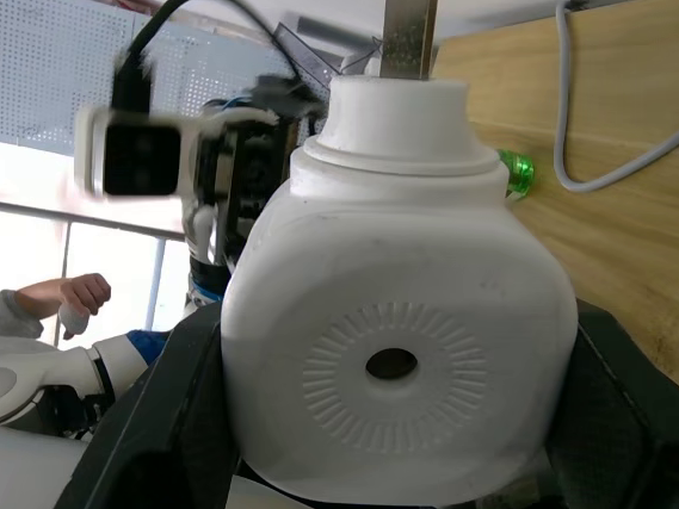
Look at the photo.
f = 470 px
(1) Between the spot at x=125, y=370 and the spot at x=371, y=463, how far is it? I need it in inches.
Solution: Approximately 12.8 inches.
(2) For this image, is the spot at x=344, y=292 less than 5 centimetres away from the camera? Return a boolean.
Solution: False
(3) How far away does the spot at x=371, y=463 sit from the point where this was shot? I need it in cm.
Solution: Approximately 8.2 centimetres.
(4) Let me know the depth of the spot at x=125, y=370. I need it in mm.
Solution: Approximately 355 millimetres.
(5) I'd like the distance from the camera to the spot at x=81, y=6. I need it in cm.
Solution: Approximately 108.6 centimetres.
